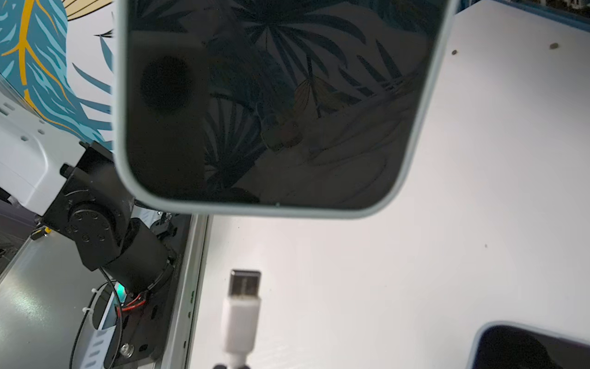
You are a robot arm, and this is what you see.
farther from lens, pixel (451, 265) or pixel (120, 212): pixel (120, 212)
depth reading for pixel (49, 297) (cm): 41.8
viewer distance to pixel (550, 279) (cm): 19.8
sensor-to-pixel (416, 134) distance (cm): 7.4
